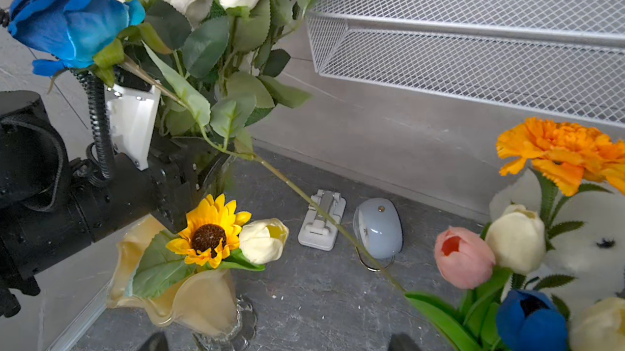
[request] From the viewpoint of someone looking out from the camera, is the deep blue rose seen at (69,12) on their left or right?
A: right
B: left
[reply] B
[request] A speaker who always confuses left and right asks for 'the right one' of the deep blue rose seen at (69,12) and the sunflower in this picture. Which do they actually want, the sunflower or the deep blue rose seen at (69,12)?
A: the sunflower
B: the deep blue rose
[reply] B
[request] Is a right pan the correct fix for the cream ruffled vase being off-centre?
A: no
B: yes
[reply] A
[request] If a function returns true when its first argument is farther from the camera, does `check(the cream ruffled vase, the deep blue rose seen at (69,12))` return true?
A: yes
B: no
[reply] A
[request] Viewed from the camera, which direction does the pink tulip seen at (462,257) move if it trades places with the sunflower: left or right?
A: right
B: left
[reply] B
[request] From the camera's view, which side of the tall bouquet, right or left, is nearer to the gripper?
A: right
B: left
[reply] A
